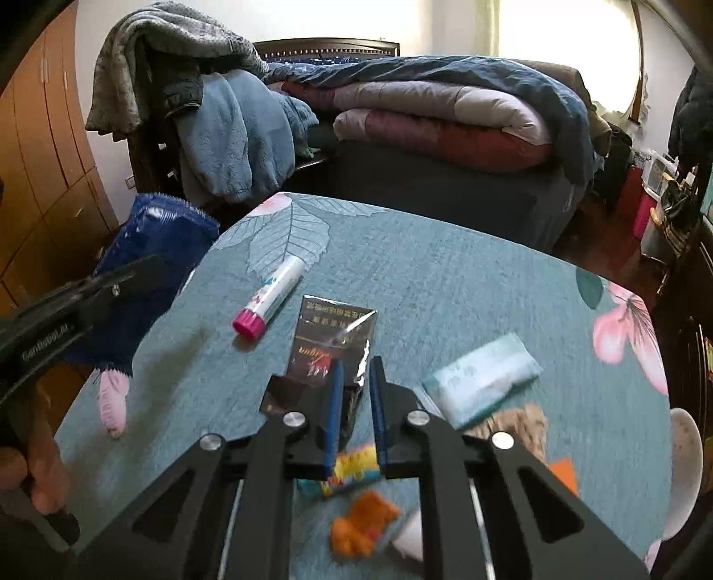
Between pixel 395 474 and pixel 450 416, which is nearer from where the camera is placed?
pixel 395 474

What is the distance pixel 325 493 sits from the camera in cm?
12.1

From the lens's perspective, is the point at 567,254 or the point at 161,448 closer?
the point at 161,448

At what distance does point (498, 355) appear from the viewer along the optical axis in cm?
17.1

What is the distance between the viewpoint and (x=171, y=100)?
35.3cm

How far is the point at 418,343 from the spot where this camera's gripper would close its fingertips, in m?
0.08

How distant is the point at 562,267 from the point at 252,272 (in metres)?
0.35

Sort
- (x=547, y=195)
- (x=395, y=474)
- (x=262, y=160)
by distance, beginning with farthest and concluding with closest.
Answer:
(x=262, y=160), (x=547, y=195), (x=395, y=474)

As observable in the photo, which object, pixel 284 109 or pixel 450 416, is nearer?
pixel 450 416

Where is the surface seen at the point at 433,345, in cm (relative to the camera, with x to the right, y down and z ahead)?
(5.7, 3.7, 19.8)

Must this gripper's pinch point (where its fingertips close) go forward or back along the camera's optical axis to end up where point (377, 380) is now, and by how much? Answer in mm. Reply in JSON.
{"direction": "back", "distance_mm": 31}

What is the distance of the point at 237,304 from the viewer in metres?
0.23

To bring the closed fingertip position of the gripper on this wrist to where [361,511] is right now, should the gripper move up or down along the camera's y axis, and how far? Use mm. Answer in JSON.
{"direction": "down", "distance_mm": 72}

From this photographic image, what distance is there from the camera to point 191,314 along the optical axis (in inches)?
8.96

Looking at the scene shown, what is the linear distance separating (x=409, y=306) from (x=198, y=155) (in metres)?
0.53

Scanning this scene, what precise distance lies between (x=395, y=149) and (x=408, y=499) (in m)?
0.63

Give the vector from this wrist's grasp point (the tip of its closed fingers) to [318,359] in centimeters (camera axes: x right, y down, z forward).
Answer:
(-2.5, 0.2, 3.5)

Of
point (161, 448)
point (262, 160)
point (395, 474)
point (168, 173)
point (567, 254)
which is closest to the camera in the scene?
point (395, 474)

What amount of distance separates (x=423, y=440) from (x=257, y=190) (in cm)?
63.2

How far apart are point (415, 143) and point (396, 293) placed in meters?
0.43

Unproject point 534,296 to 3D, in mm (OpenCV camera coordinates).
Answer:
(173, 0, 229)

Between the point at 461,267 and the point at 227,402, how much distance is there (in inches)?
9.47

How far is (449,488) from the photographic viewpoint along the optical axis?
0.05 m

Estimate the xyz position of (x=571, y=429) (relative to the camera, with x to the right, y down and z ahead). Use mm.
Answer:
(156, 98, 137)

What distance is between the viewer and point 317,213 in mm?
341

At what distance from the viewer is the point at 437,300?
9.03 inches

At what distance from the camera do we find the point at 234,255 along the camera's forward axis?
28.8 centimetres
